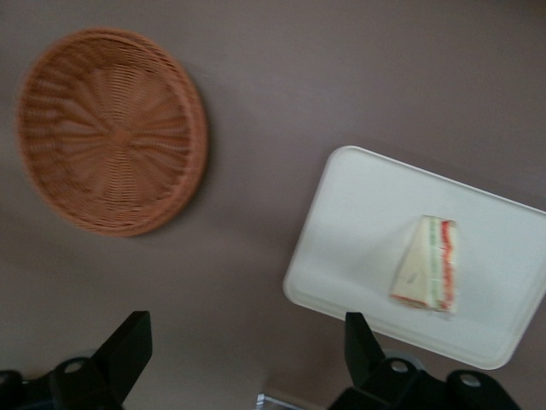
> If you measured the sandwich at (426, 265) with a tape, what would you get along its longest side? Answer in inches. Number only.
5.7
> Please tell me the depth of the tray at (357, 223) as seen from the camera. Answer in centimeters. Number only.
51.3
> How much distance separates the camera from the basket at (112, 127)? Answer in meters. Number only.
0.514
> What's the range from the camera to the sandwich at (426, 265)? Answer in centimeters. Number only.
51.0
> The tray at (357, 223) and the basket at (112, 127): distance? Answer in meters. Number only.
0.410
